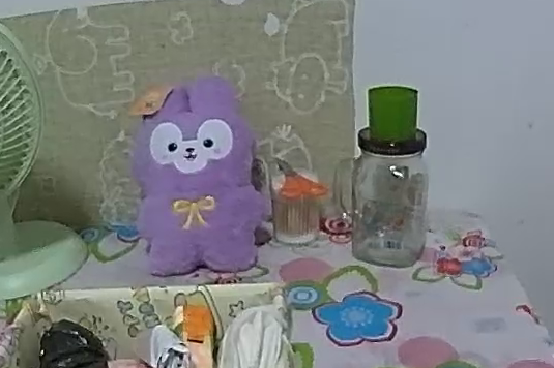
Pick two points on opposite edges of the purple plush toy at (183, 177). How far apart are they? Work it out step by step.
Real size ≈ 12.7 cm
Opposite edges: (137, 181), (252, 173)
Size in the image = √((252 − 137)² + (181 − 173)²) = 115 px
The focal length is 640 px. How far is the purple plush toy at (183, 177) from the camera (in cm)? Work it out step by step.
Depth = focal length × real size ÷ size in the image = 640 × 12.7 ÷ 115 = 70.7 cm
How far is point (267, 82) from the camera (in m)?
0.742
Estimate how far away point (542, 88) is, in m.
0.735
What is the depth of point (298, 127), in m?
0.766
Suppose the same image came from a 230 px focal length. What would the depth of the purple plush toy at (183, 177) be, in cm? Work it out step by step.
Depth = focal length × real size ÷ size in the image = 230 × 12.7 ÷ 115 = 25.4 cm
